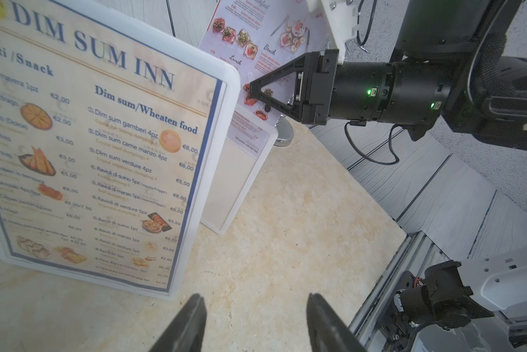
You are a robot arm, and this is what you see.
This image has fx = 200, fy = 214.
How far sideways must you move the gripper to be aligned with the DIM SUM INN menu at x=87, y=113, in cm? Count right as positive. -13.3
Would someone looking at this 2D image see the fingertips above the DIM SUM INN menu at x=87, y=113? no
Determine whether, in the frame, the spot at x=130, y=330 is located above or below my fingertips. below
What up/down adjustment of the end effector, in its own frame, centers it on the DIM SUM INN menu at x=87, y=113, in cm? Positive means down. -6.6
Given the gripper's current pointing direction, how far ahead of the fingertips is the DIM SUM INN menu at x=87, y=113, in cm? 10.7
